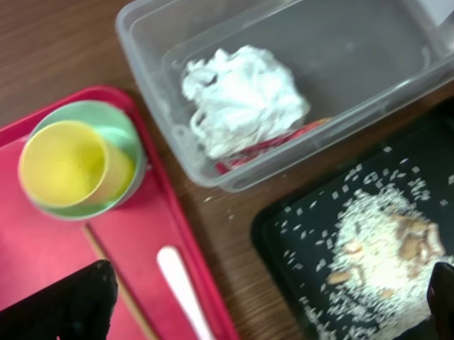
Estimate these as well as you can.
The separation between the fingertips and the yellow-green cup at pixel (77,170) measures thirty centimetres.
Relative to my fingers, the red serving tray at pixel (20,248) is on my left.
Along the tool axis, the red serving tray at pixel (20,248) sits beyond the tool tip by twenty centimetres.
